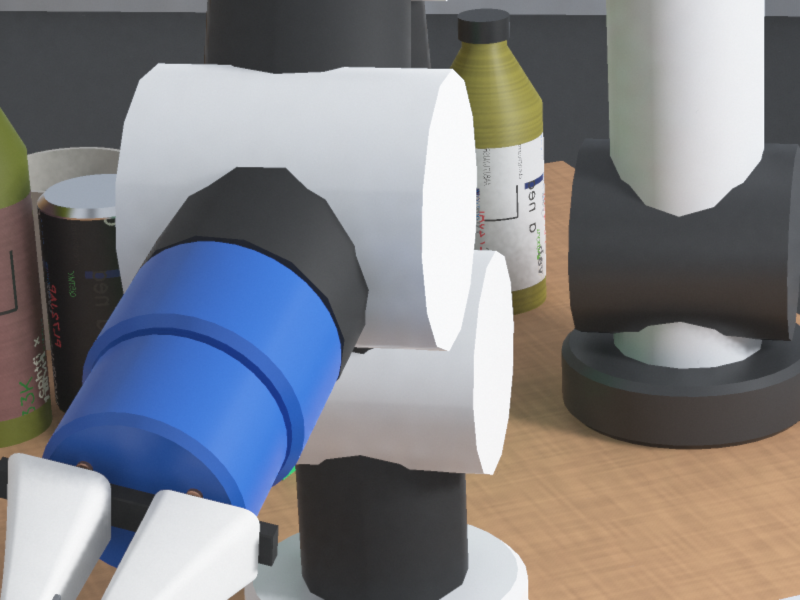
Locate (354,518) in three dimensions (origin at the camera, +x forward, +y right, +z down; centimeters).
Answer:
(107.8, -1.9, 9.2)

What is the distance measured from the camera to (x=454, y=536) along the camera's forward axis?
1098mm

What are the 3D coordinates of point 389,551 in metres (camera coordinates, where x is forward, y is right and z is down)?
(1.082, -0.004, 0.106)

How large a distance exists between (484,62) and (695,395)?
0.265m

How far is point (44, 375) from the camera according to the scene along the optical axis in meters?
1.367

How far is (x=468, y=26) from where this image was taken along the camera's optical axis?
1.462 m

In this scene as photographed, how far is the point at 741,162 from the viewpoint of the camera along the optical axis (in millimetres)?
1290

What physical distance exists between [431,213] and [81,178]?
582mm

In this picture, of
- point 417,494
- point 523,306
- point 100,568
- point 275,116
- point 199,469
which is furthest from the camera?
point 523,306

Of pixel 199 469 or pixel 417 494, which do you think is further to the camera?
pixel 417 494

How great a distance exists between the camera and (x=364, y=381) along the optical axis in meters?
1.043

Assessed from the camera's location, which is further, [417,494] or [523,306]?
[523,306]

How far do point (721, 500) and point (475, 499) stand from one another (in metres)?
0.121

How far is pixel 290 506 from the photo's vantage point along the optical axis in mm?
1273

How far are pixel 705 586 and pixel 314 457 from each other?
8.37 inches

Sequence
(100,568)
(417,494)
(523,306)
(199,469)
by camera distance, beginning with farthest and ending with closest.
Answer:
(523,306)
(100,568)
(417,494)
(199,469)

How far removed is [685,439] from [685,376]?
0.032 metres

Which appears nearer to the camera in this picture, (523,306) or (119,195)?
(119,195)

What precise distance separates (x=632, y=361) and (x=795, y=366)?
0.084 metres

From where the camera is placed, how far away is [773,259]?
50.59 inches

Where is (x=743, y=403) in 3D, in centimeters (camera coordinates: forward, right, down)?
(130.7, 17.4, 5.3)

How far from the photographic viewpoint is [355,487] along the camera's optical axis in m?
1.072

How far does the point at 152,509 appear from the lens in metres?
0.734
